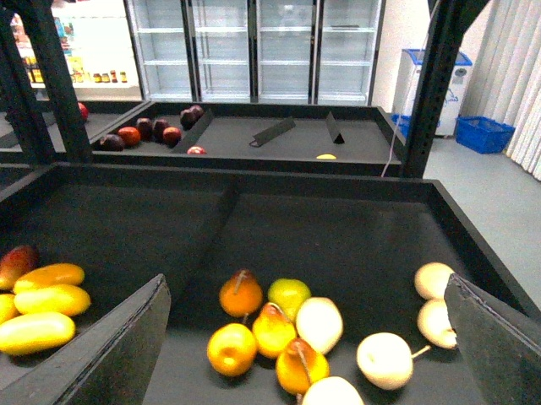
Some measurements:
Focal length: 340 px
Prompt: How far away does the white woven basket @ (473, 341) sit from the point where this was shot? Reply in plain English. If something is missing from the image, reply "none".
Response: none

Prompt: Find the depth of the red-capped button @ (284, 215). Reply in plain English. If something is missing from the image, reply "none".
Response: none

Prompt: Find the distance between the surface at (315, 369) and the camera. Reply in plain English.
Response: The distance between the lens and the surface at (315, 369) is 0.446 metres.

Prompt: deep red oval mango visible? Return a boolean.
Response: true

